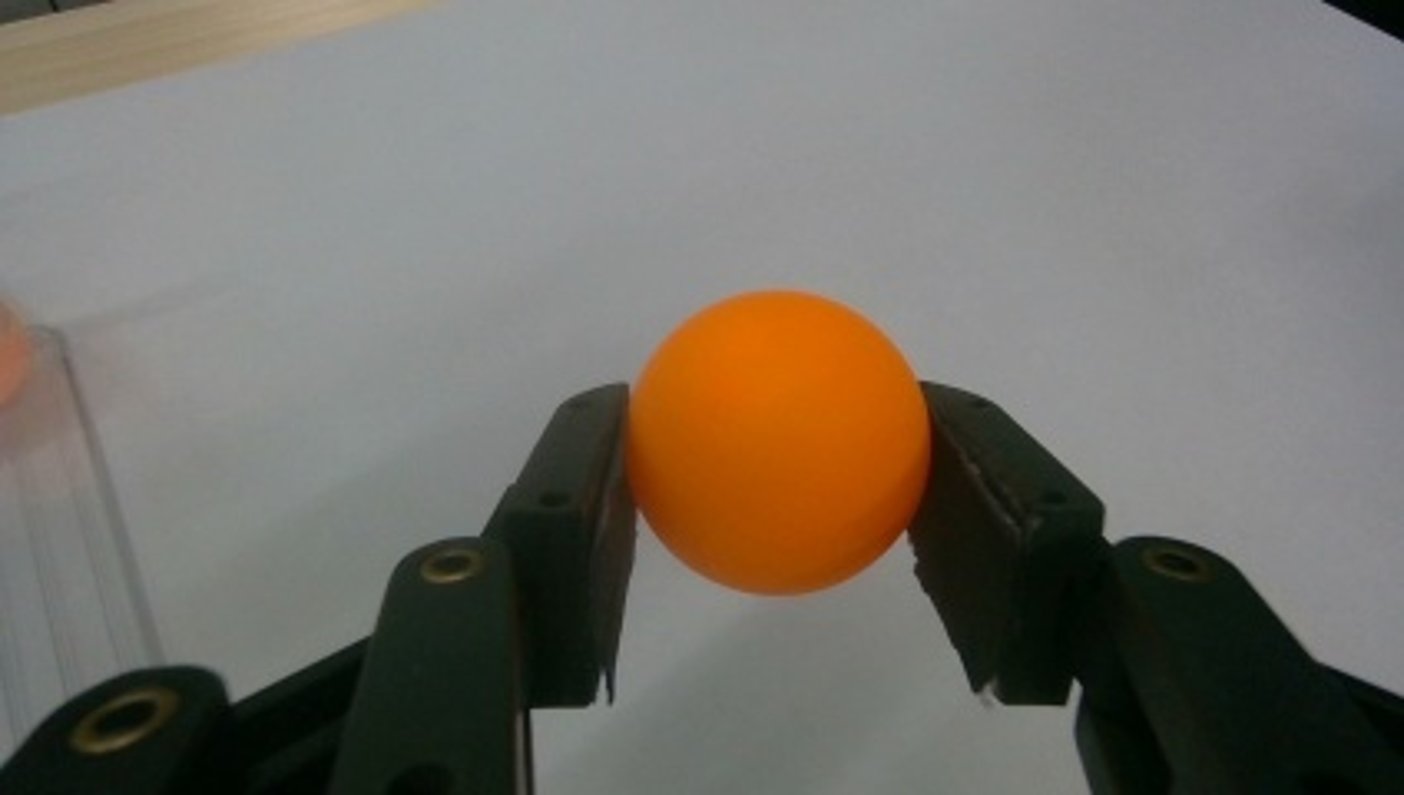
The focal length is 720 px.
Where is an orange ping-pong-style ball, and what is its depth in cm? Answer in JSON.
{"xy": [776, 455], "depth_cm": 7.0}
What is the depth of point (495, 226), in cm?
24.7
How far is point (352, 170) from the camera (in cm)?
25.6
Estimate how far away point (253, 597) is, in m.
0.175
